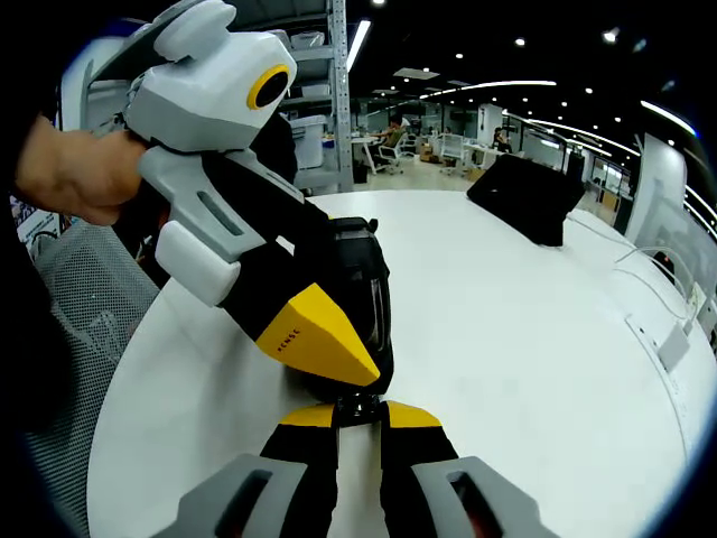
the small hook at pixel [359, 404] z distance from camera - 0.117m
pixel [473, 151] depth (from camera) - 3.860m
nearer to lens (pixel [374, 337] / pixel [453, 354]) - Pixel [374, 337]
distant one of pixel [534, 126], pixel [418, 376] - Pixel [534, 126]
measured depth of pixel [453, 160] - 4.117m
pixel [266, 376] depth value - 0.150m
